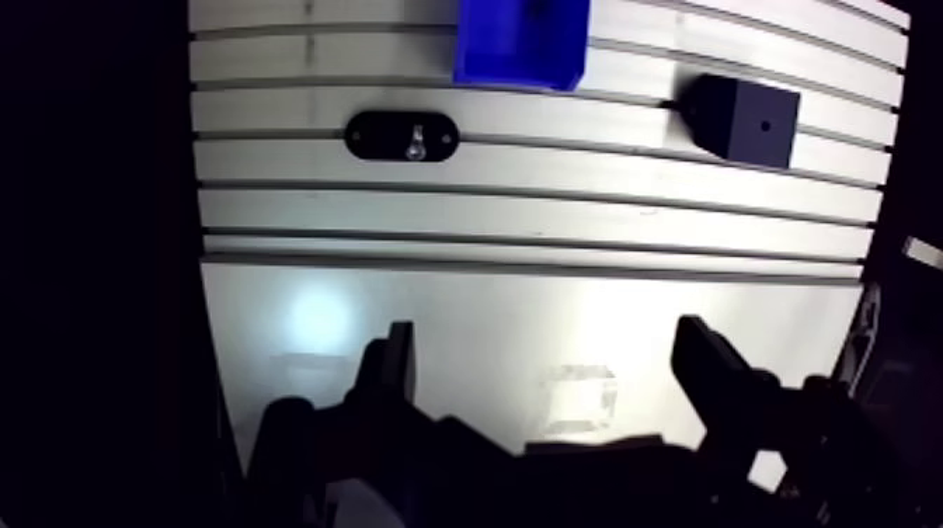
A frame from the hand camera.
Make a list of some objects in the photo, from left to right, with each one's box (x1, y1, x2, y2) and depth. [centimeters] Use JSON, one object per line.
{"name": "black oval plate", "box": [344, 111, 460, 163], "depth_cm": 47.0}
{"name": "blue plastic bin", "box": [453, 0, 589, 91], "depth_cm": 45.0}
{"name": "black box", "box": [679, 74, 800, 169], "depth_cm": 41.1}

